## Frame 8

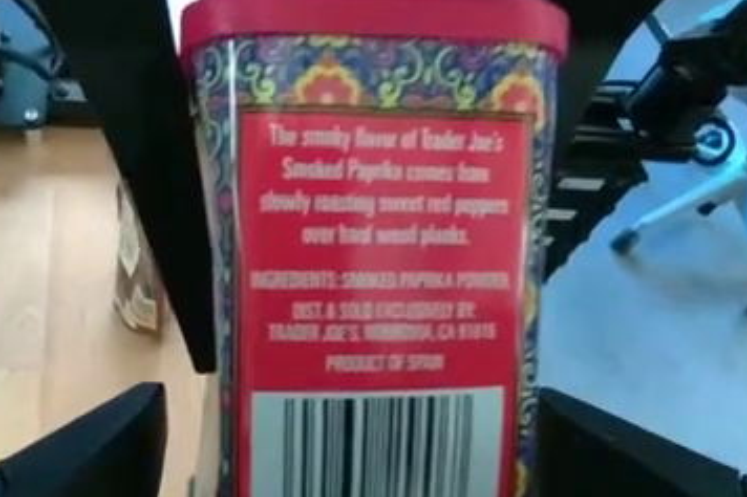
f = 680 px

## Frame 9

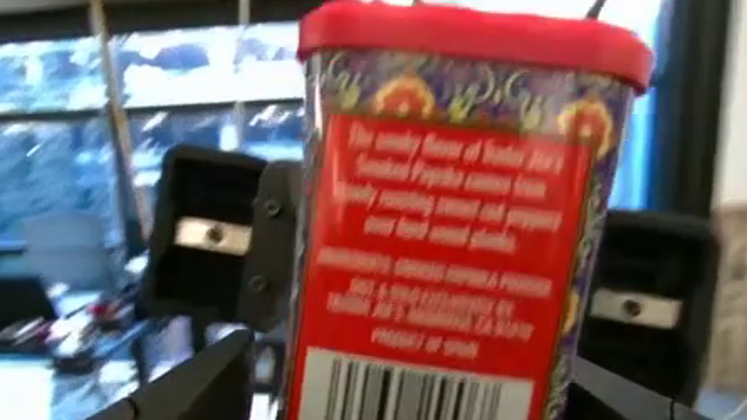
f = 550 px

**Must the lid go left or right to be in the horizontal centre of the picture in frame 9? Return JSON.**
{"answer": "left"}

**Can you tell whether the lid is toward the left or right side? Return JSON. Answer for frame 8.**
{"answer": "left"}

